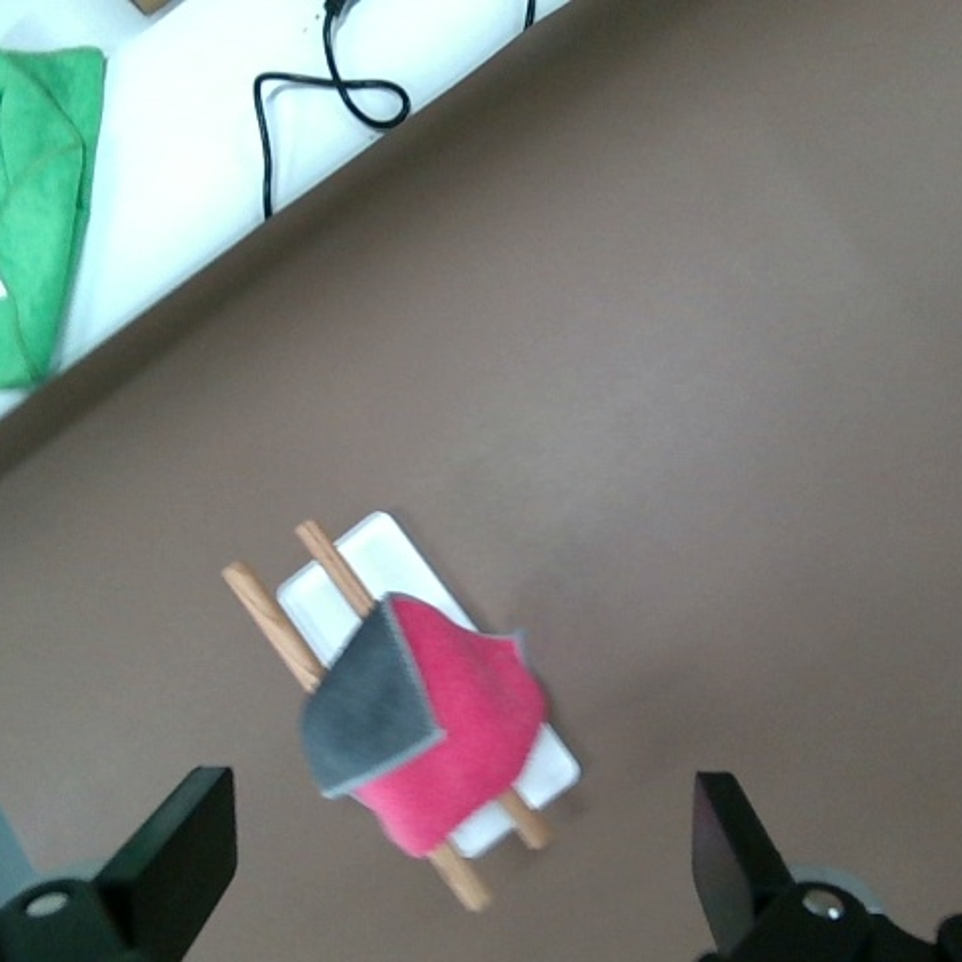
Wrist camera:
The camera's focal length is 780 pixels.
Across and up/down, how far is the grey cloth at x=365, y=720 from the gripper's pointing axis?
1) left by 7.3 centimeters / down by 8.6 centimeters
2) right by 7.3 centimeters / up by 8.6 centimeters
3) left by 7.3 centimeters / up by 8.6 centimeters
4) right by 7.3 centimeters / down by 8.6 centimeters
1
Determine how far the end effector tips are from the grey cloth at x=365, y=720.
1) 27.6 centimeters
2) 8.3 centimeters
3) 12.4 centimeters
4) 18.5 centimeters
1
